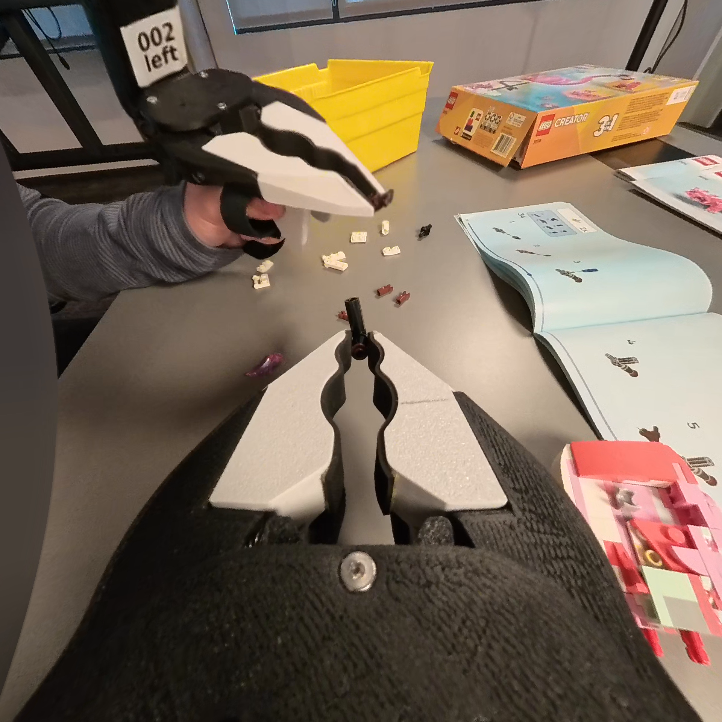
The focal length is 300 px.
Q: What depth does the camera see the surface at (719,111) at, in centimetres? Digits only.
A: 229.7
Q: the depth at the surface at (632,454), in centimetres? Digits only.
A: 13.1
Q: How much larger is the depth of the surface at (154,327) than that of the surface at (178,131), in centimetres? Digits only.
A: 8.6
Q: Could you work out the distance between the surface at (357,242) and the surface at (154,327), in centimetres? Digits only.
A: 20.8
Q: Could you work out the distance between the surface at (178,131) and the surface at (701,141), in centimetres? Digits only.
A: 65.6
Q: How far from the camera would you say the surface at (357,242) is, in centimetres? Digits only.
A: 32.1
